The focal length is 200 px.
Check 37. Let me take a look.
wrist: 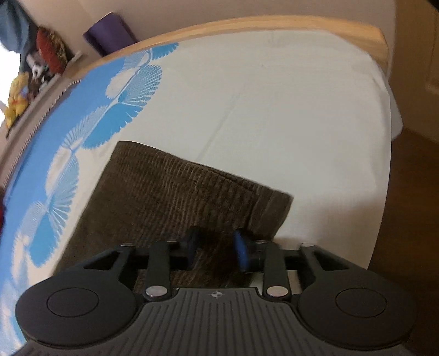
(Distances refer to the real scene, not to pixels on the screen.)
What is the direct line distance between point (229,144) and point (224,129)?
2.4cm
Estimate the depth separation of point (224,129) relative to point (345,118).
5.3cm
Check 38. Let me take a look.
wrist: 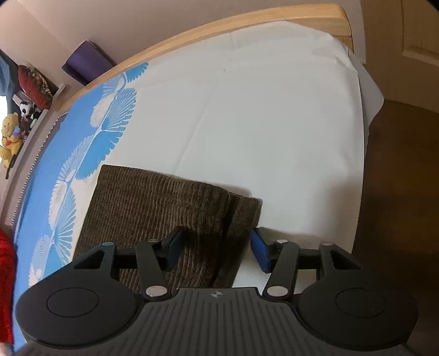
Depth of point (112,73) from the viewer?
53.2cm
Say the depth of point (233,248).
15.9cm
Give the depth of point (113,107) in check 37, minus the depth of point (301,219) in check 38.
25.0cm
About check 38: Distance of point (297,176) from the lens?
17.3cm
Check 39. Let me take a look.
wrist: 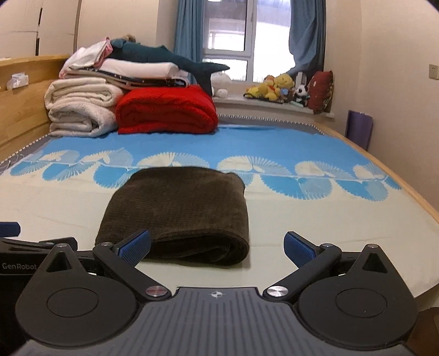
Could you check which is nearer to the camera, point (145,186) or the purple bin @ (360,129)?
point (145,186)
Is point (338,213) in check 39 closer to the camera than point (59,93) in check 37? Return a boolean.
true
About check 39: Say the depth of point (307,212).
52.5cm
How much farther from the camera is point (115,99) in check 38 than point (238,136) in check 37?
23.4cm
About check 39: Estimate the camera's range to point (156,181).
48.9cm
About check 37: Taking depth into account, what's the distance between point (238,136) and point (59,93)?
133.5cm
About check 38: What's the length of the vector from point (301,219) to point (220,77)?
23.6cm
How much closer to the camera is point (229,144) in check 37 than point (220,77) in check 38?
5.2cm
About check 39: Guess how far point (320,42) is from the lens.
155.9cm
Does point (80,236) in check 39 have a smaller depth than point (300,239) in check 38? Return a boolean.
false
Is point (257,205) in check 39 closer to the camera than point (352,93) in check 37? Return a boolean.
false
